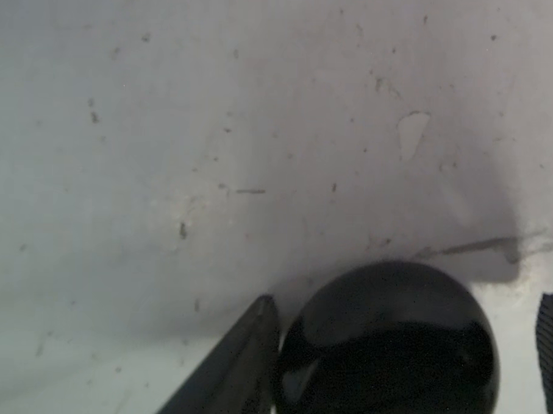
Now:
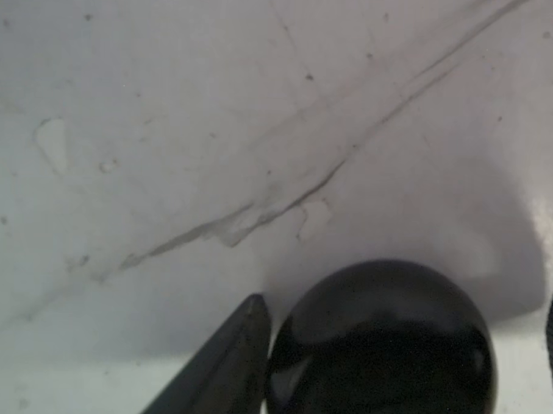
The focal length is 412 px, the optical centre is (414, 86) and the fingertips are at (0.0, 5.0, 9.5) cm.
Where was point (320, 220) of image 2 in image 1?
out of view
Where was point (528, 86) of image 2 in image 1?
out of view
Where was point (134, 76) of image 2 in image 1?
[505, 98]
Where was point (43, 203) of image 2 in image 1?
[376, 182]
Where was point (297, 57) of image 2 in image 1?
out of view
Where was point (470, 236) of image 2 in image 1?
out of view
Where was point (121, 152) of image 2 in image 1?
[463, 158]
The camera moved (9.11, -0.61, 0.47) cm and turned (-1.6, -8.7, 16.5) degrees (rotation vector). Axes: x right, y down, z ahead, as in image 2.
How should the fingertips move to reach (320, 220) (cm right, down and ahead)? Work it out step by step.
Same point in image 1: out of view, so can't triangulate
Estimated depth: about 9.4 cm
Right of the camera: about -2.2 cm
Down from the camera: about 2.9 cm
From the fingertips = (right, down, depth) - fingertips = (-2.2, 2.9, 9.4) - (0.0, 5.0, 9.5) = (-2.2, -2.1, -0.1) cm
Between the fingers? no
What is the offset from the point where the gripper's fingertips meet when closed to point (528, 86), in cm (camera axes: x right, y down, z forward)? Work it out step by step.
Same point in image 1: out of view, so can't triangulate
Estimated depth: about 9.0 cm
Right of the camera = (x - centre x) * depth / focal length = (528 - 414) * 9.0 / 412 = 2.5 cm
Down from the camera = (y - centre y) * depth / focal length = (86 - 86) * 9.0 / 412 = 0.0 cm
From the fingertips = (right, down, depth) - fingertips = (2.5, 0.0, 9.0) - (0.0, 5.0, 9.5) = (2.5, -5.0, -0.5) cm
Between the fingers? no
